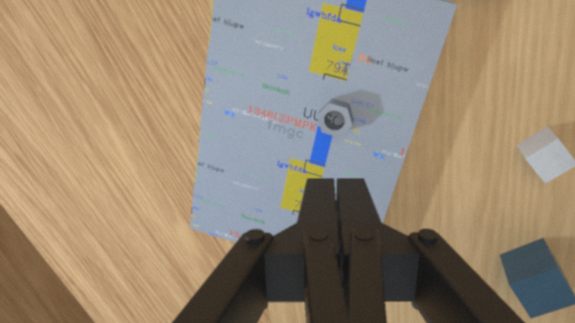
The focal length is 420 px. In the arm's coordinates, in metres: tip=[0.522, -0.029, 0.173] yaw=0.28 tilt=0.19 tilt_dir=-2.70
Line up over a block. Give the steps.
Block: at (537, 279)
Where the gripper would land: (368, 91)
Gap right in the image ~ 0.111 m
Gap up in the image ~ -0.112 m
Image right, in the arm's axes = (cos(yaw), sin(yaw)) = (cos(0.28), sin(0.28)) = (0.961, 0.276)
Image up, in the arm's axes = (-sin(yaw), cos(yaw)) = (-0.276, 0.961)
Move = gap right * image right + gap up * image up = 0.111 * (0.961, 0.276) + (-0.112) * (-0.276, 0.961) = (0.138, -0.077) m
Target = tip + move = (0.522, -0.029) + (0.138, -0.077) = (0.660, -0.106) m
Distance to move = sqrt(0.138**2 + (-0.077)**2) = 0.158 m
Lined up before moving (within 0.02 m)? 0.158 >= 0.02, so no
